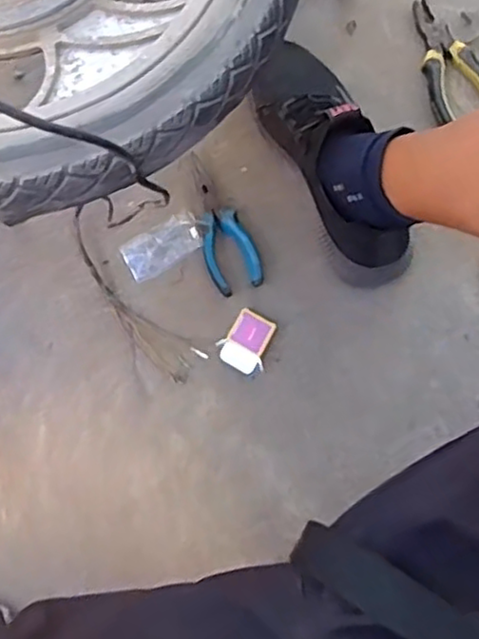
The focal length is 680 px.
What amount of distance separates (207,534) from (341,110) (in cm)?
43.2

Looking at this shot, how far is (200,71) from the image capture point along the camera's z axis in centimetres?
41.7

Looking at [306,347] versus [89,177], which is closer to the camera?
[89,177]

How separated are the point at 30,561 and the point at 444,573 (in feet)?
1.450

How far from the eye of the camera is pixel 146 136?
0.420m

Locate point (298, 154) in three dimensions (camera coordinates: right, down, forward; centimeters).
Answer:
(6.1, -16.9, 68.4)

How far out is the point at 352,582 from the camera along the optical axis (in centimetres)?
44.9

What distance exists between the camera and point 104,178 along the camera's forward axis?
0.429 m

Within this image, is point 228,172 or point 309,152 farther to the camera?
point 228,172

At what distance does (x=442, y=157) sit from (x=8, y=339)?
485 mm

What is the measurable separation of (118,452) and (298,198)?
12.96 inches

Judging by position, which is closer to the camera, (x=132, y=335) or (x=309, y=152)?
(x=309, y=152)

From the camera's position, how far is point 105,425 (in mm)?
727

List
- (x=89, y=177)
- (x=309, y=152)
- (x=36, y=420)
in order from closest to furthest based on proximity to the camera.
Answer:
(x=89, y=177) → (x=309, y=152) → (x=36, y=420)

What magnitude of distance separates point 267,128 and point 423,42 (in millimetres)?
216

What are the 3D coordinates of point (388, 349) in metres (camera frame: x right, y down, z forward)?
(0.155, 0.028, 0.736)

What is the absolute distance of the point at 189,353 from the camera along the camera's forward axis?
0.735 metres

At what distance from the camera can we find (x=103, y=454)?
72.4 cm

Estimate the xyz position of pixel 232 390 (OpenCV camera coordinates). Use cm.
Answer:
(-0.8, 7.0, 73.0)

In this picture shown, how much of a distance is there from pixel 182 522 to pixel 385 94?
1.662 ft

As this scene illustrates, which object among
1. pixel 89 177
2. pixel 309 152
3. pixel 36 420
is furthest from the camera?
pixel 36 420

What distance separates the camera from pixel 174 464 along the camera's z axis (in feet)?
2.368

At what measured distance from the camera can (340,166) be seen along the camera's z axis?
626mm
